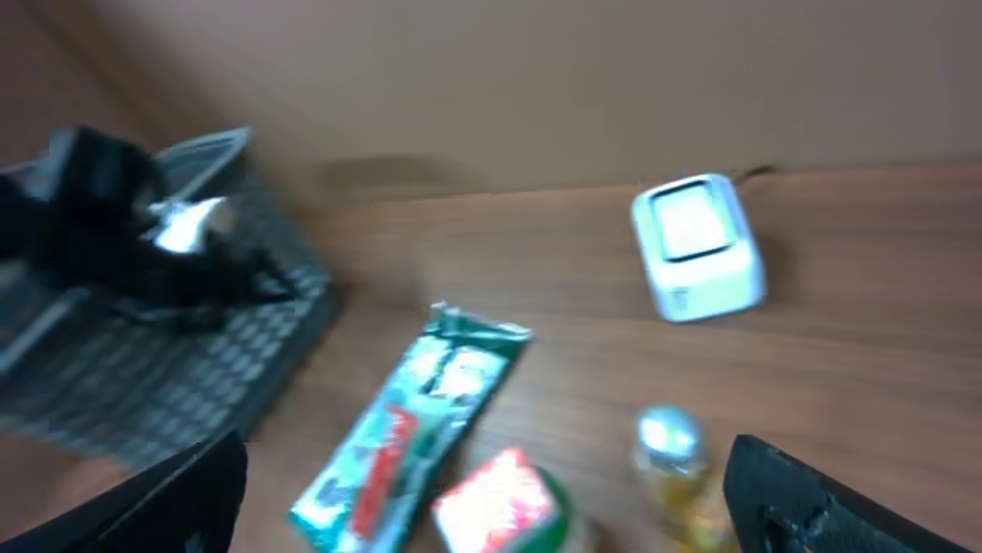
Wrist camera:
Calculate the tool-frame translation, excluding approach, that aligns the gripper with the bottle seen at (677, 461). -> Right: 103 mm, down: 133 mm.
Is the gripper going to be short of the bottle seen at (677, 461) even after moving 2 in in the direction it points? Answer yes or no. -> Yes.
